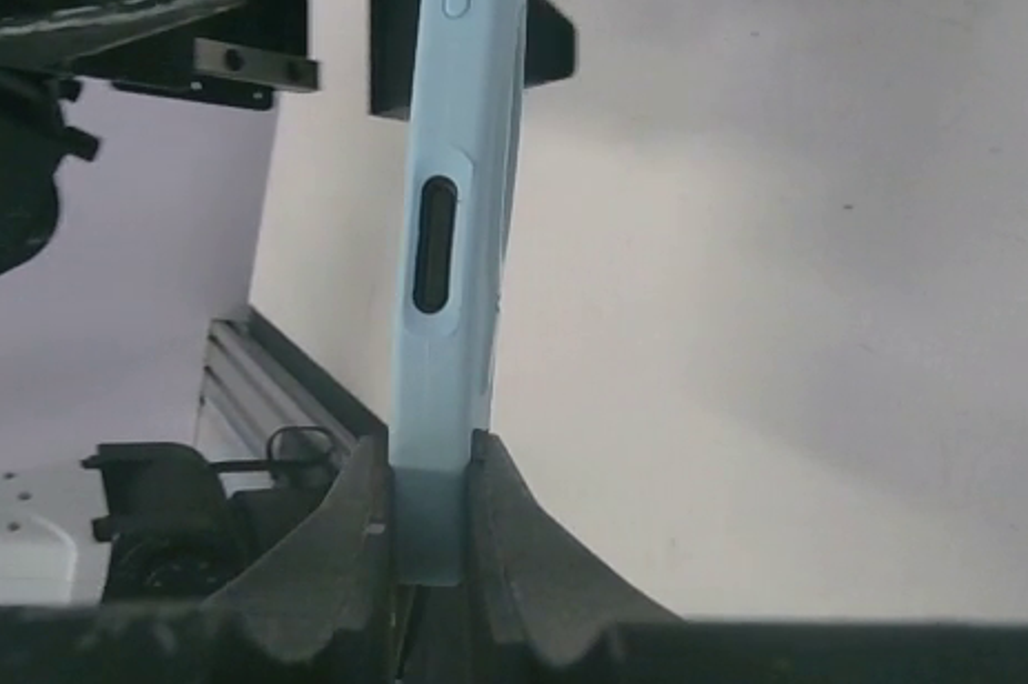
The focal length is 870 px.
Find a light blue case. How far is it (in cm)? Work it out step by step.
Position in the image: (467, 103)
Endpoints: (406, 188), (510, 197)
Apparent size = sqrt((510 - 406)^2 + (197 - 188)^2) = 104 px
True size ≈ 1.5 cm
Depth = focal length * true size / apparent size = 870 * 1.5 / 104 = 12.5 cm
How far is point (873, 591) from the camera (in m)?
0.247
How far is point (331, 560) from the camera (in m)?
0.090
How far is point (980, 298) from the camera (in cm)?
22.6
